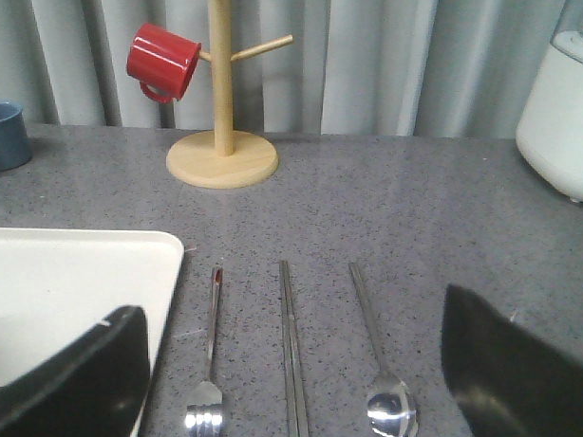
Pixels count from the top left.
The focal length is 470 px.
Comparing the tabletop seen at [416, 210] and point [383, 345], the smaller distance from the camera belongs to point [383, 345].
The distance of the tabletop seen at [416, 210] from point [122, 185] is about 35.7 cm.
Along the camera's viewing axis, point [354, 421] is 33.7 cm out.
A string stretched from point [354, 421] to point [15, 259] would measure 34.6 cm.
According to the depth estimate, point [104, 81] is 69.8 cm from the camera.
